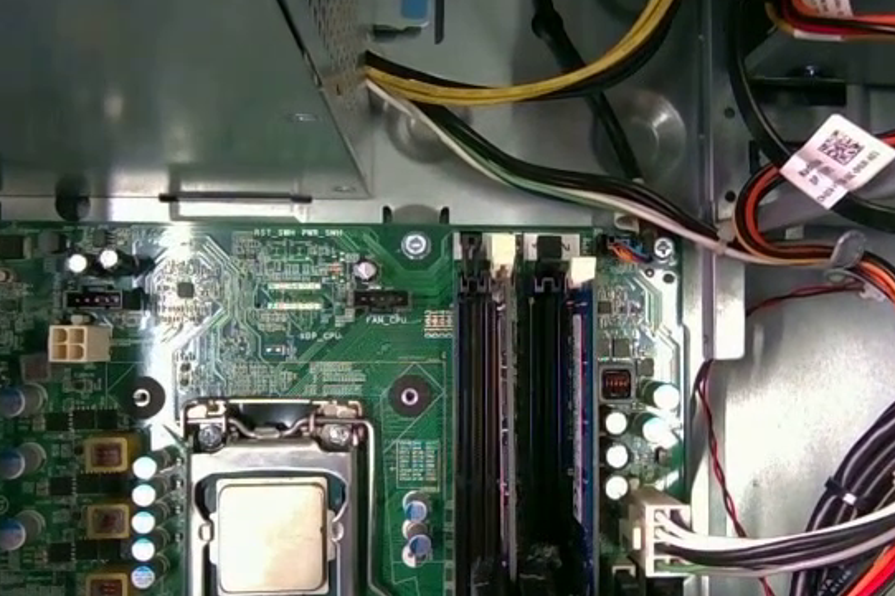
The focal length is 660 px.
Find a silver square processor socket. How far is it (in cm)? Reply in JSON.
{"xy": [269, 522], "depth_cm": 18.0}
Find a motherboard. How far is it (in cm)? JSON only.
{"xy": [236, 444], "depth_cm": 18.1}
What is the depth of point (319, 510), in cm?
18.0
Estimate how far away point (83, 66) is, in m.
0.098
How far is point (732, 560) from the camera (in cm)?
15.4
